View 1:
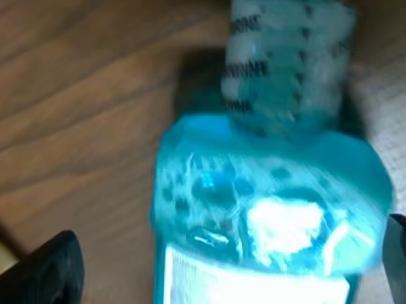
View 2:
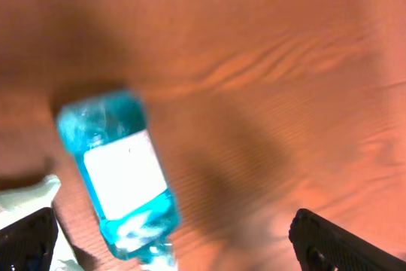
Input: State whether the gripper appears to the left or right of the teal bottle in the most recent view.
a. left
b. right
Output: b
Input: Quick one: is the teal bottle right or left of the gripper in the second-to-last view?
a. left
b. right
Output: b
